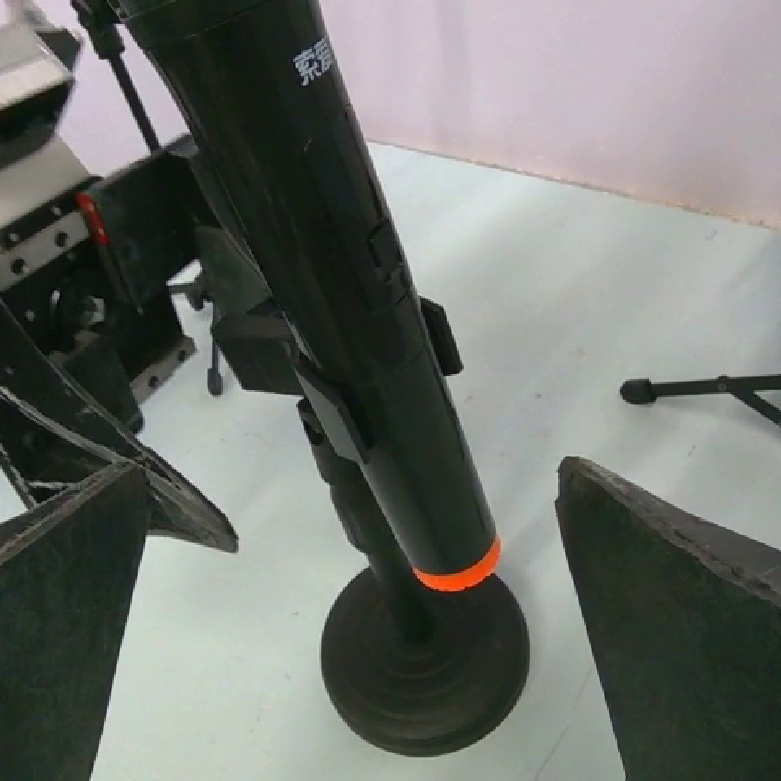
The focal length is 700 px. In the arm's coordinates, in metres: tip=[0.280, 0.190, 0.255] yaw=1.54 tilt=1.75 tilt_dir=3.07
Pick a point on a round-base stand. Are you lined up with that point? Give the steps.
Round-base stand: pixel (422, 695)
Going straight down, the gripper lands: below the picture
Gap right in the picture: about -0.023 m
Gap up in the picture: about 0.065 m
Picture right, in the arm's axes = (cos(yaw), sin(yaw)) = (cos(1.54), sin(1.54)) = (0.031, 1.000)
Picture up, in the arm's axes = (-sin(yaw), cos(yaw)) = (-1.000, 0.031)
Move = gap right * picture right + gap up * picture up = -0.023 * (0.031, 1.000) + 0.065 * (-1.000, 0.031) = (-0.066, -0.021) m
New position = tip + move = (0.280, 0.190) + (-0.066, -0.021) = (0.214, 0.169) m
Length of the move = sqrt((-0.066)^2 + (-0.021)^2) = 0.069 m
Lined up (within 0.02 m)? 0.069 >= 0.02, so no
